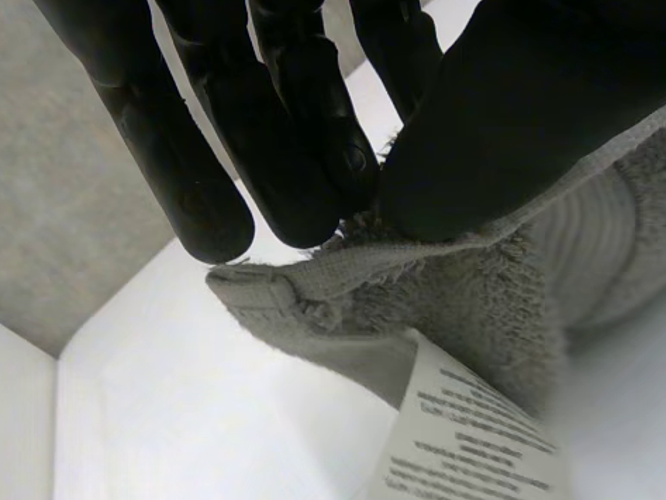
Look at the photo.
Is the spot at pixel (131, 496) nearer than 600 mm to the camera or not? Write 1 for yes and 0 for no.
1
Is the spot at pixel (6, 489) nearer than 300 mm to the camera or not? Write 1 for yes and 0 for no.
0
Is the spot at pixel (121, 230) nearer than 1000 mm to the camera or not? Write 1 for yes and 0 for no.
1
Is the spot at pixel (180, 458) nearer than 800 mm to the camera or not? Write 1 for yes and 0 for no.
1
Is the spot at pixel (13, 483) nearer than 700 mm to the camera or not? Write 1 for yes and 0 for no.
1
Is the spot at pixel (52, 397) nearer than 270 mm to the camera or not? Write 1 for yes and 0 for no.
0
